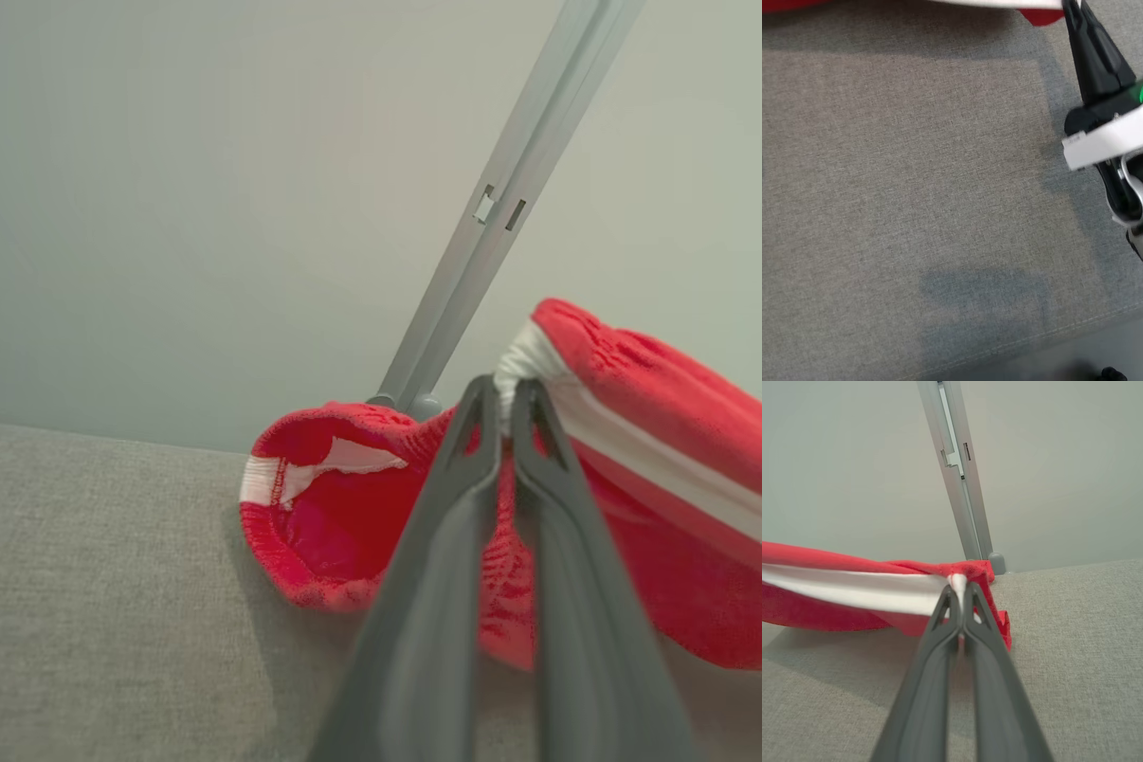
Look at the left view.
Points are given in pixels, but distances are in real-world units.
<question>Can you estimate how far the spot at pixel (252, 727) is from the spot at pixel (210, 360)?</question>
<answer>16.1 inches.</answer>
<question>What's the distance to the spot at pixel (274, 401) from the camera position?</question>
<answer>23.1 inches.</answer>
<question>what depth is the spot at pixel (249, 596) at</question>
<answer>8.7 inches.</answer>
<question>I want to know how far the spot at pixel (190, 159) is from the camera.</question>
<answer>17.4 inches.</answer>
<question>What distance is there between the spot at pixel (573, 101) and the spot at pixel (622, 234)?</question>
<answer>6.5 inches.</answer>
